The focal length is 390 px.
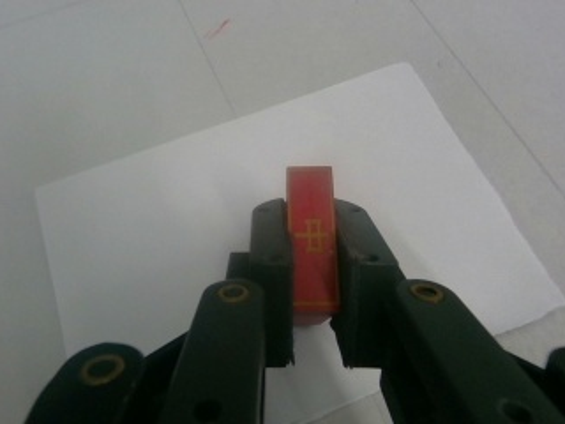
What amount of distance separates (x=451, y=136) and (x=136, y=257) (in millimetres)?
118

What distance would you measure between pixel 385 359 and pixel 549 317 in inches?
2.94

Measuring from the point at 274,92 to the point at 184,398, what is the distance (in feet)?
0.402

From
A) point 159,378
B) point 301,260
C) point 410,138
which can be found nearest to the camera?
point 159,378

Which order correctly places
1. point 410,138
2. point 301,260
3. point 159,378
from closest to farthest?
point 159,378, point 301,260, point 410,138

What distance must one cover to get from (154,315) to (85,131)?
2.95 inches

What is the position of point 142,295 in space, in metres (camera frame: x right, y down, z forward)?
(-0.044, 0.026, 0.119)

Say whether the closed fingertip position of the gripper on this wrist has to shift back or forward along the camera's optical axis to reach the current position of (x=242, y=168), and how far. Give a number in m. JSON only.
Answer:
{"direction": "forward", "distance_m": 0.022}

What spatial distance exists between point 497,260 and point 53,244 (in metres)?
0.144

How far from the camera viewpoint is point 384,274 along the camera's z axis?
0.075 metres

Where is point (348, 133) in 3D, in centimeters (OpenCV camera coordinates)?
(2.4, -2.9, 14.1)

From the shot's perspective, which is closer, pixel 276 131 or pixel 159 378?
pixel 159 378

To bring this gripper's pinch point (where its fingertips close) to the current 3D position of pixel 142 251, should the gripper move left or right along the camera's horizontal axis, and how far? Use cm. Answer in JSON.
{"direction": "left", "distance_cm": 5.1}

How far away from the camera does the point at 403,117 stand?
0.144 metres

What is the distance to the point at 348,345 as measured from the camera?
78 mm

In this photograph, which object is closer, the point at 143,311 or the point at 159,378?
the point at 159,378

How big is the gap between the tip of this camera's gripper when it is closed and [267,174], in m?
0.031

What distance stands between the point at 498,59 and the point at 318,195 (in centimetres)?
11.4

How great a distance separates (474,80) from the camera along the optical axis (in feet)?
0.495

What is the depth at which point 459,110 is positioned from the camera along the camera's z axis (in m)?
0.146

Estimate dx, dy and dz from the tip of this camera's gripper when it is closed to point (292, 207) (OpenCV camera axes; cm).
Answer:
(-0.3, -0.7, -1.9)

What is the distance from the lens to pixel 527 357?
0.115 m

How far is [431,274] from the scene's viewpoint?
122mm

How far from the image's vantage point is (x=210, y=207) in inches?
5.11

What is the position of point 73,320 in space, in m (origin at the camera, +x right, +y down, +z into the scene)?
(-0.065, 0.034, 0.116)

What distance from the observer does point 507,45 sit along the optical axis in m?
0.158
